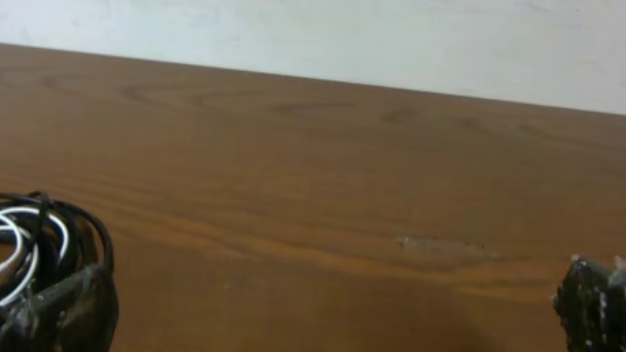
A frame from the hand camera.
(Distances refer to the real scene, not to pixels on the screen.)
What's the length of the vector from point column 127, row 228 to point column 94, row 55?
roughly 416 millimetres
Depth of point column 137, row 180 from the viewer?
roughly 411 millimetres
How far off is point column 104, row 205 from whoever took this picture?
roughly 381 millimetres
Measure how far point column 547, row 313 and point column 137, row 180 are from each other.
roughly 350 millimetres
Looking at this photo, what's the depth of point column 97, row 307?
roughly 85 millimetres
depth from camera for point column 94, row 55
roughly 662 millimetres
